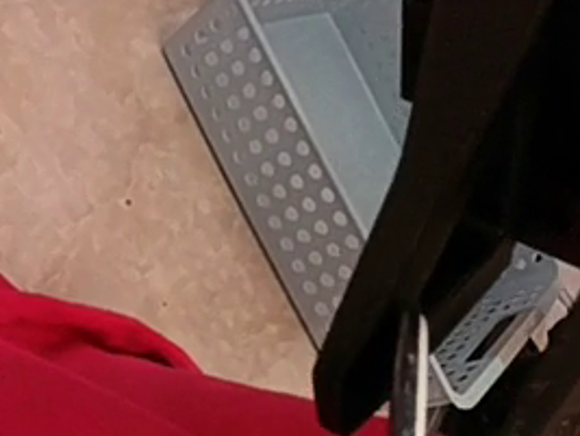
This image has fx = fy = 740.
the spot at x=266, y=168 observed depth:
44.6 centimeters
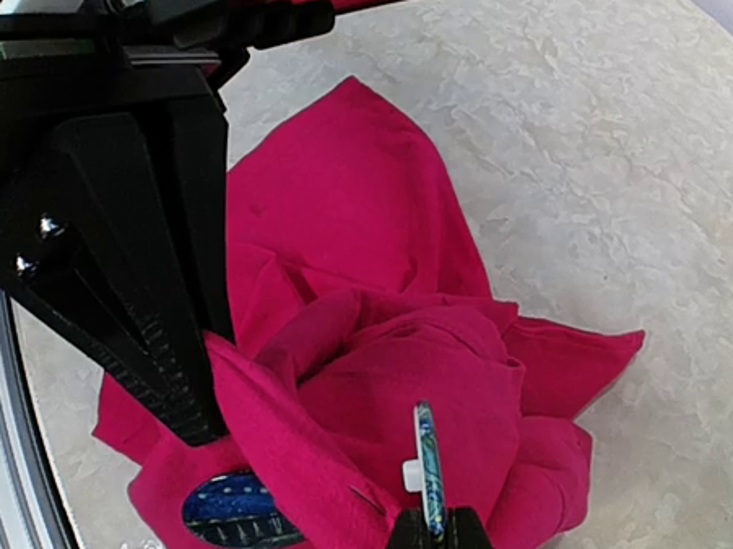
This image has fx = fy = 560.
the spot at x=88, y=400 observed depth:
34.7 centimeters
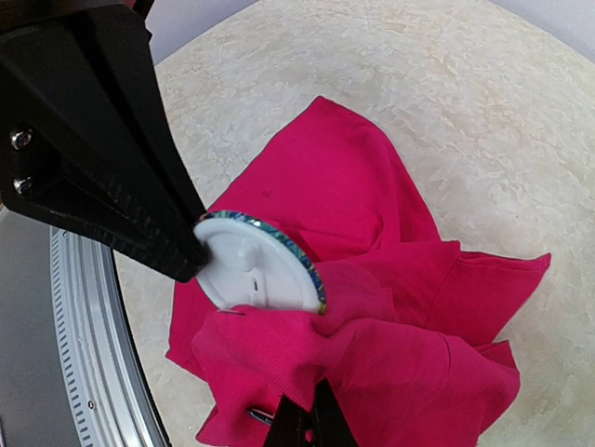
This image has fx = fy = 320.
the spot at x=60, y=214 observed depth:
7.7 centimeters
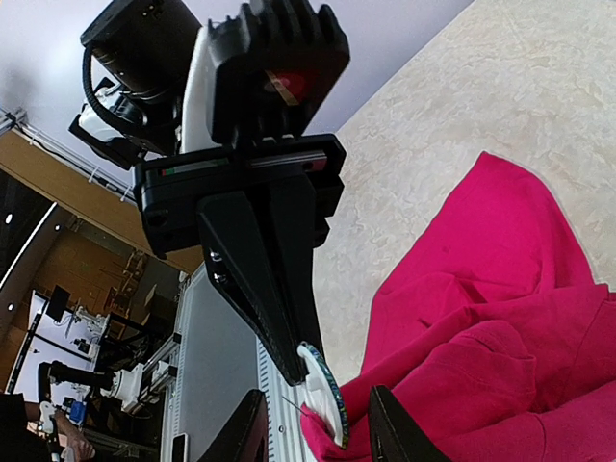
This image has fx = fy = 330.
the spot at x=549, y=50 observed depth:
34.8 centimeters
